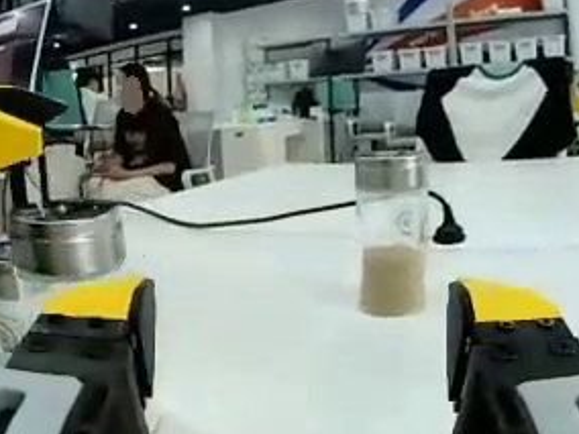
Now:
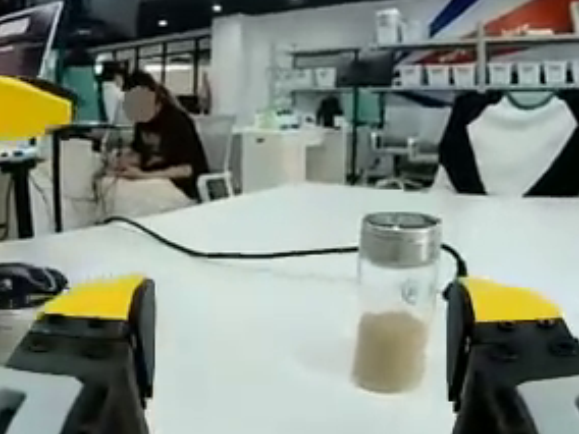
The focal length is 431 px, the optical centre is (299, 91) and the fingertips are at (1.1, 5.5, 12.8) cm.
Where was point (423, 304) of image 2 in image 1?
[416, 235]
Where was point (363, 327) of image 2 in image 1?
[364, 260]
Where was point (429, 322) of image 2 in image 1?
[424, 253]
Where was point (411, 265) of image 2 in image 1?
[402, 190]
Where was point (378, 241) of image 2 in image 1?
[368, 170]
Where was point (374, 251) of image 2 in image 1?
[366, 181]
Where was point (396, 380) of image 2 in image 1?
[399, 305]
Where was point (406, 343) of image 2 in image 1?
[405, 272]
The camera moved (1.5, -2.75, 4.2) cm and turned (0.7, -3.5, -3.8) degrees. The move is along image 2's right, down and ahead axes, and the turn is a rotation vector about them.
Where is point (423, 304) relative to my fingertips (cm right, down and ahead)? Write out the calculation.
In image 1: (416, 235)
Lens distortion: too large to triangulate
Estimated depth ≈ 24.5 cm
Right of the camera ≈ 8.0 cm
Down from the camera ≈ 13.8 cm
Offset = (right, down, depth) - fingertips = (8.0, 13.8, 24.5) - (1.1, 5.5, 12.8) = (6.9, 8.3, 11.7) cm
Between the fingers? no
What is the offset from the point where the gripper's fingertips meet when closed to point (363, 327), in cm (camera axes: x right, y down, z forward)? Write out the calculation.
In image 1: (364, 260)
Lens distortion: too large to triangulate
Estimated depth ≈ 25.4 cm
Right of the camera ≈ 4.3 cm
Down from the camera ≈ 15.7 cm
Offset = (right, down, depth) - fingertips = (4.3, 15.7, 25.4) - (1.1, 5.5, 12.8) = (3.2, 10.2, 12.6) cm
Between the fingers? no
